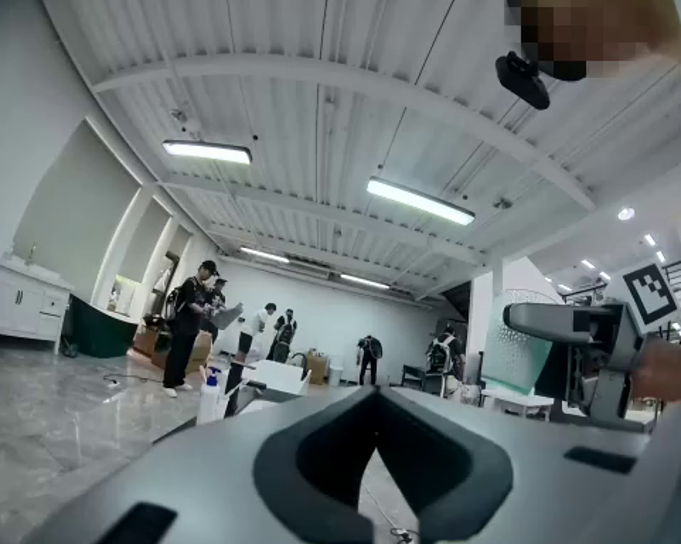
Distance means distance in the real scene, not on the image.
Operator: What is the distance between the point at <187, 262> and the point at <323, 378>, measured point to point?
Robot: ~4.00 m.
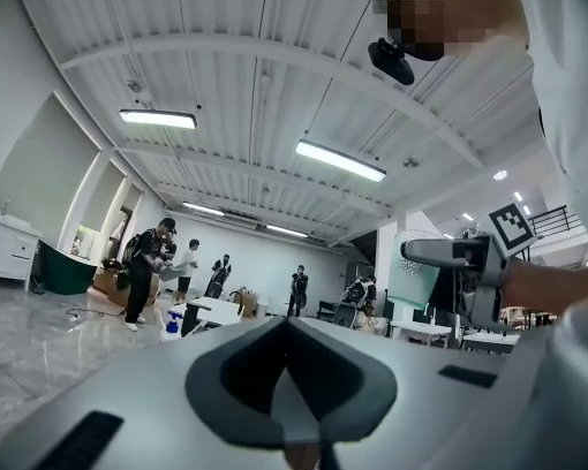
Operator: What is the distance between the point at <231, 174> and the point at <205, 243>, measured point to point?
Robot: ~2.44 m.
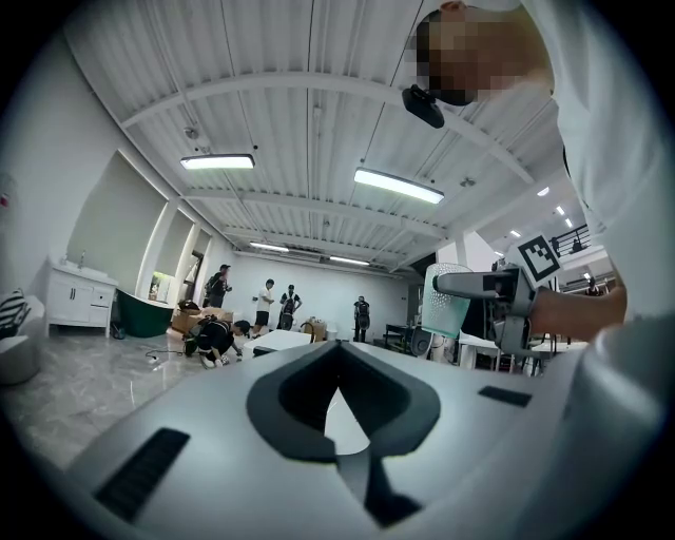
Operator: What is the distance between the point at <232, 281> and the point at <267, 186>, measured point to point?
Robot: ~3.53 m.
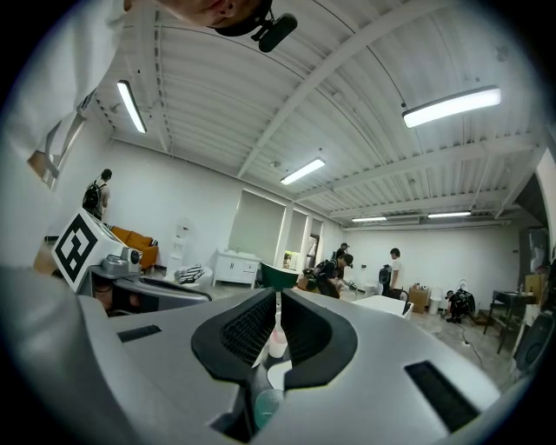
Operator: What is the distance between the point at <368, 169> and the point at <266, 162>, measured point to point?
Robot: ~2.13 m.
